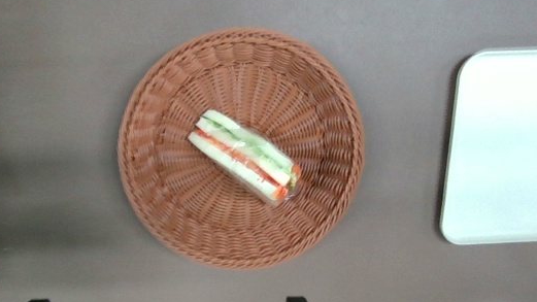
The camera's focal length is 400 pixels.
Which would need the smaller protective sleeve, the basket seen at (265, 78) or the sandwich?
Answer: the sandwich
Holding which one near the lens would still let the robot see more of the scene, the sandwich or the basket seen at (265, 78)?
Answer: the sandwich
